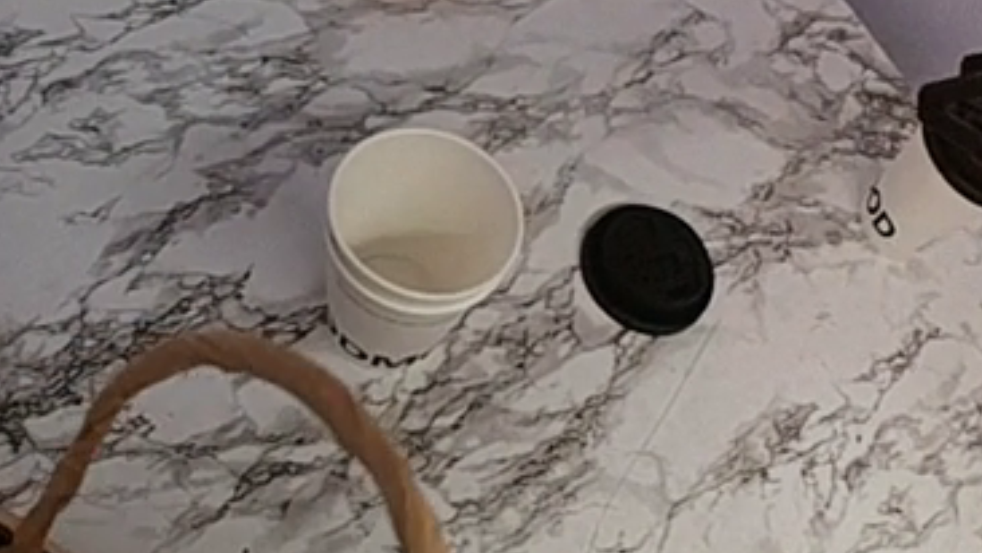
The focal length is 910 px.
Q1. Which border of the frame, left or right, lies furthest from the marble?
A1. Left.

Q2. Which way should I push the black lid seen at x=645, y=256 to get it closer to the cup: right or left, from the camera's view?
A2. Left.

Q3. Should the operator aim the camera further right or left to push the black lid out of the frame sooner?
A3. Left.

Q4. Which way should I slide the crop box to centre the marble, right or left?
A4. Right.

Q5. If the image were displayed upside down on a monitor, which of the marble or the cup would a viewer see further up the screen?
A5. The marble.

